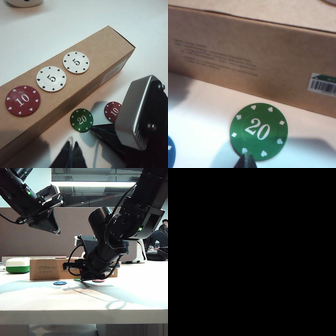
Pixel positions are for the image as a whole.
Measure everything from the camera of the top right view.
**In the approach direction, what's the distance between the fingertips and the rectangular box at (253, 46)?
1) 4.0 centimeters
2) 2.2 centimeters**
2

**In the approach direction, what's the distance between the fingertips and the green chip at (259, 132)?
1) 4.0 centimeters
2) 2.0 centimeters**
2

